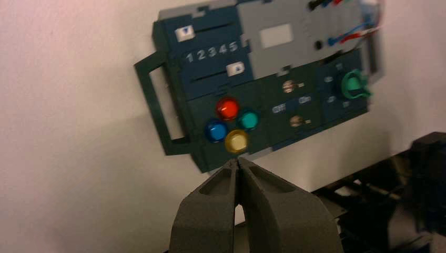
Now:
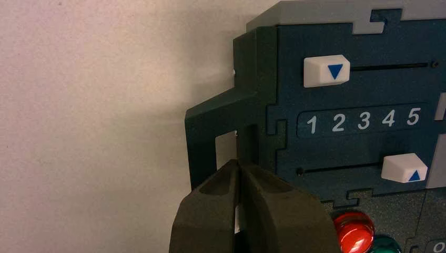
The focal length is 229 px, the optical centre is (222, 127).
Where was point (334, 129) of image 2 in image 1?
[199, 58]
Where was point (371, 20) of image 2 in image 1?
[199, 11]
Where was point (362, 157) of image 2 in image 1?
[218, 69]
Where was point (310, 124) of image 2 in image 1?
[188, 57]
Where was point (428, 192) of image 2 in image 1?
[258, 80]
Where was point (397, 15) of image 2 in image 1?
[208, 8]
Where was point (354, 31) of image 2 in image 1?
[193, 17]
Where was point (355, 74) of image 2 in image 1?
[199, 33]
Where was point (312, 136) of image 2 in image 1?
[191, 63]
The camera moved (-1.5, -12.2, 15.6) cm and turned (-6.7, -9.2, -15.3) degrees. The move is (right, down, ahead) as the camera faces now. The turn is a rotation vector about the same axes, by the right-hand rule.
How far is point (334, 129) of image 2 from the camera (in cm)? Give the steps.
Match in image 1: (199, 58)
Lens distortion: small
Without the rotation = (199, 58) rotated by (6.7, 9.2, 15.3) degrees = (259, 29)
Shift in y = 29 - 129 = -100 px
Pixels from centre = 29 - 127 = -98 px
Depth = (focal length · move down - pixels from centre · move ahead) / shift = (229 · (-12.2) - (-98) · 15.6) / (-100) = (-2793.8 - (-1528.8)) / (-100) = -1265 / (-100) = 12.7 cm
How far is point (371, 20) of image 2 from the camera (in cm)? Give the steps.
Match in image 1: (199, 11)
Lens distortion: small
Without the rotation = (199, 11) rotated by (6.7, 9.2, 15.3) degrees = (273, -23)
Shift in x = 273 - 371 = -98 px
Pixels from centre = 273 - 222 = 51 px
Depth = (focal length · move right - pixels from centre · move ahead) / shift = (229 · (-1.5) - 51 · 15.6) / (-98) = (-343.5 - 795.6) / (-98) = -1139.1 / (-98) = 11.6 cm
